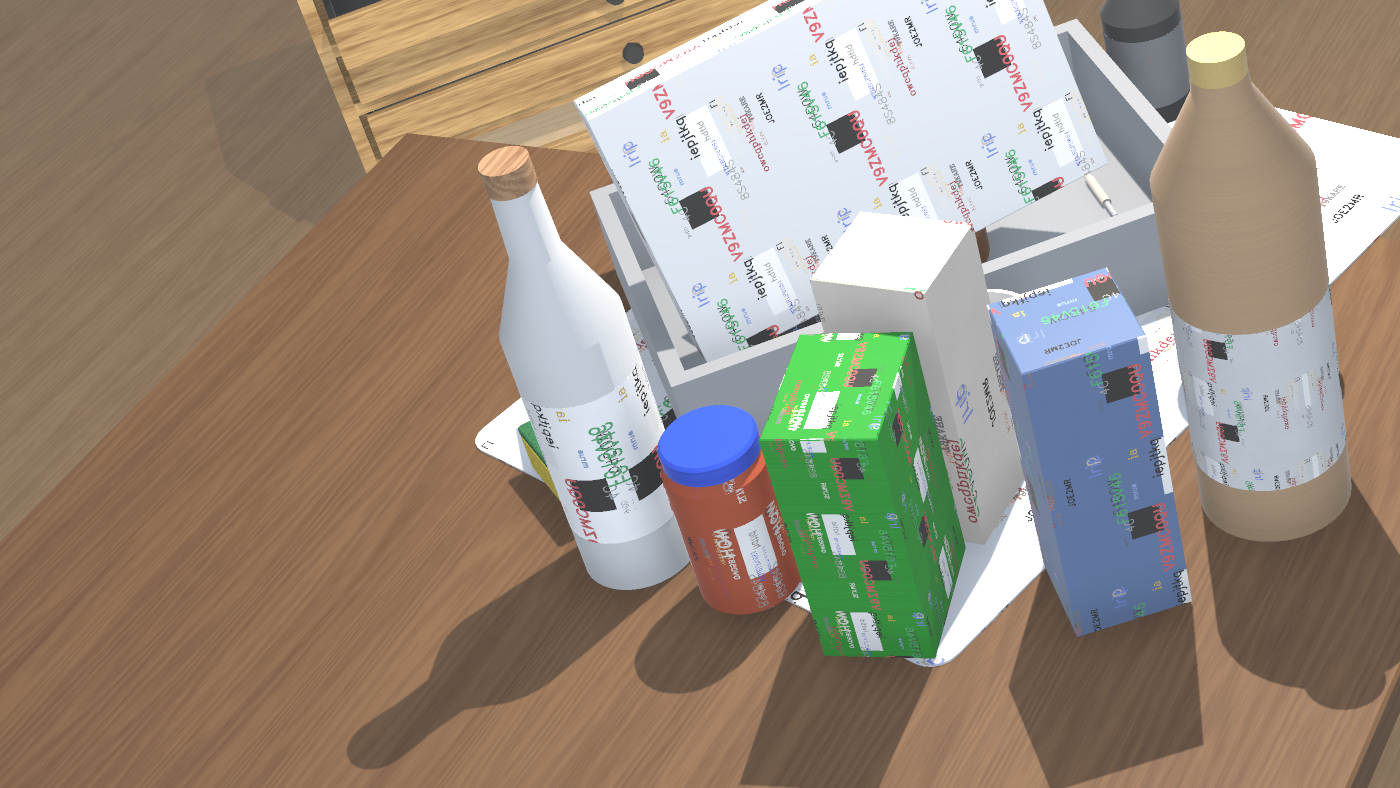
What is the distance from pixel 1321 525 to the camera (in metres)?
1.378

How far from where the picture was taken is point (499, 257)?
1.827m

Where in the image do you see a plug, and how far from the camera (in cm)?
(1100, 193), 167.5 cm

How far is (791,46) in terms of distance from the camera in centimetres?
148.9

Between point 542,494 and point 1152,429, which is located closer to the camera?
point 1152,429

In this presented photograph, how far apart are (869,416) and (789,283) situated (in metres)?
0.271

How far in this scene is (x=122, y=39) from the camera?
12.891 ft

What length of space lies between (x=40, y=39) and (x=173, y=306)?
3.278 ft

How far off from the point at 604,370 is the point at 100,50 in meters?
2.753

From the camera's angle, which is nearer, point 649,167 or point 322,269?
point 649,167

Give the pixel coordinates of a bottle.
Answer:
(1250,304)

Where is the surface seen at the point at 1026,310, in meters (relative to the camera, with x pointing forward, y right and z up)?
(1.282, 0.177, 0.045)

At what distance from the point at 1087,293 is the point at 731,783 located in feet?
1.115

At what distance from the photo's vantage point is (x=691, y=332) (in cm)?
155.0

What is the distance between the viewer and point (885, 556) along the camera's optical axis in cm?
132.8

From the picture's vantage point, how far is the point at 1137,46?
170.0 centimetres

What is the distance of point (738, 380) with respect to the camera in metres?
1.523

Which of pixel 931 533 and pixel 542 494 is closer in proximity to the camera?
pixel 931 533

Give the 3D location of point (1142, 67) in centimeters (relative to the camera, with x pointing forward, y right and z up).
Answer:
(171.1, 32.0, 23.6)
